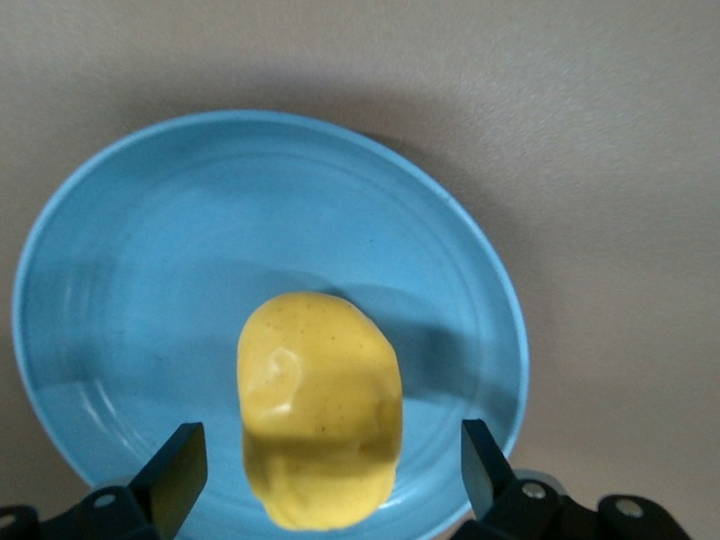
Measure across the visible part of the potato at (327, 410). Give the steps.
Actual span ≈ 5.6 cm
Edge pixels: (242, 416), (402, 405)
Apparent span = √((402 − 242)² + (416 − 405)²) = 160 px
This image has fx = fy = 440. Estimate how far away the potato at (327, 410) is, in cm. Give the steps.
Distance from the camera = focal length × actual span / apparent span = 440 × 5.6 / 160 = 15.4 cm
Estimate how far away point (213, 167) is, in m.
0.159
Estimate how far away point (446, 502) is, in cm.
18.1
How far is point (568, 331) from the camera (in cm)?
17.5
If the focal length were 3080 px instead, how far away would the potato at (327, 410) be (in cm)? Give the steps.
Distance from the camera = focal length × actual span / apparent span = 3080 × 5.6 / 160 = 107.8 cm
